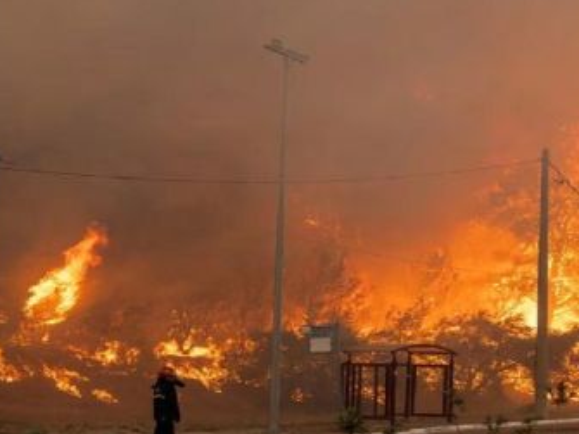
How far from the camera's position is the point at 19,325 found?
201 ft

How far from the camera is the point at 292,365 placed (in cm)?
6133

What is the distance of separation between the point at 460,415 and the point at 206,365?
29103 mm

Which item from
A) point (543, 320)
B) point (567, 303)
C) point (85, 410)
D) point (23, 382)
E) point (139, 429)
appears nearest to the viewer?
point (139, 429)

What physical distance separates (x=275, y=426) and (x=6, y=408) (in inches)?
890

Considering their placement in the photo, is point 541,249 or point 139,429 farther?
point 541,249

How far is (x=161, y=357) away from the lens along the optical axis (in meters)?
63.6

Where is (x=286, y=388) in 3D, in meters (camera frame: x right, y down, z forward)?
(-0.20, 11.34, 60.63)

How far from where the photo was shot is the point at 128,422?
108 ft

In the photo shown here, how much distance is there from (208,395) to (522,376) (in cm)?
2449

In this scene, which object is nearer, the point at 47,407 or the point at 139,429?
the point at 139,429

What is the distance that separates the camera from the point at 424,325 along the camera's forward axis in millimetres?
66307

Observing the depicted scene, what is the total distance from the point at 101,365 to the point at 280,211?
3891cm

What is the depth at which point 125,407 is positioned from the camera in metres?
52.1

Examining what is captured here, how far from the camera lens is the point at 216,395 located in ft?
197

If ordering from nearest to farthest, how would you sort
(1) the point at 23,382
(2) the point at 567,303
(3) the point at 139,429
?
(3) the point at 139,429, (1) the point at 23,382, (2) the point at 567,303

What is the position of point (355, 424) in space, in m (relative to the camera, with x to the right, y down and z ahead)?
(1.00, 3.15, 13.83)

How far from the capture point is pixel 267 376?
64720 mm

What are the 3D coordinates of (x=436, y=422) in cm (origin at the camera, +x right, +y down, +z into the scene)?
(483, 677, 2971)

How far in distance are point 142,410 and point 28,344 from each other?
14297 mm

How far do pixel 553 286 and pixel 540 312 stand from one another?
3777 centimetres

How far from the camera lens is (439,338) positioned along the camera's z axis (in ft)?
218

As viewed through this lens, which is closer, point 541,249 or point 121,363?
point 541,249
